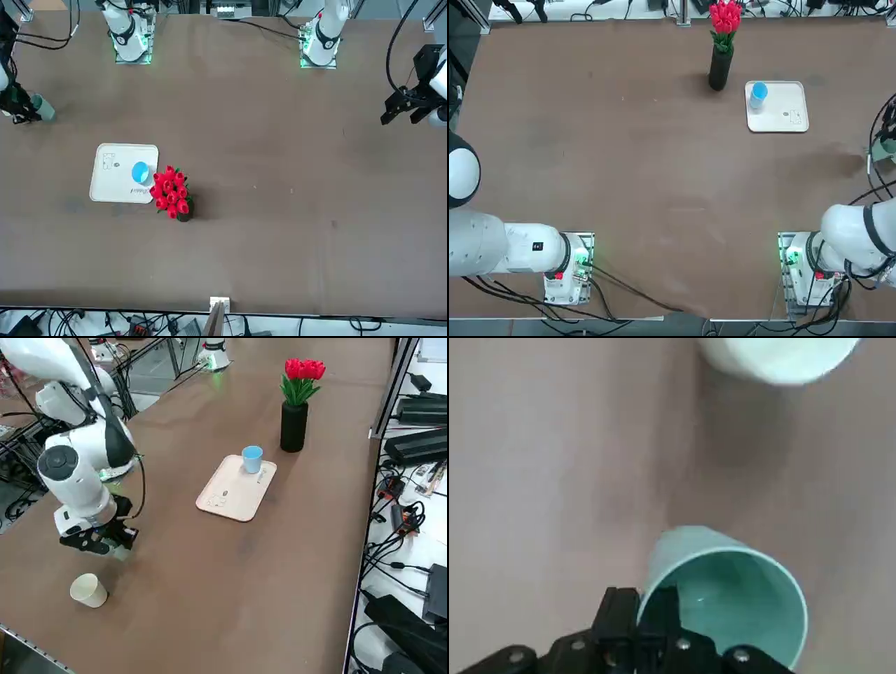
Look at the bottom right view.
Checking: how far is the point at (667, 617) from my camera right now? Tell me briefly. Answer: About 12.3 centimetres from the camera.
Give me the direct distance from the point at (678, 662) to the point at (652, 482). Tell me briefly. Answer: About 17.1 centimetres apart.
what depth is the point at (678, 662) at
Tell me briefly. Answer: Looks like 9.4 centimetres.
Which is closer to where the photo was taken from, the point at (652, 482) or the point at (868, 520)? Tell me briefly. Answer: Pretty sure it's the point at (652, 482).
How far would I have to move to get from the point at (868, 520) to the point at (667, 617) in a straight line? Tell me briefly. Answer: approx 24.3 centimetres
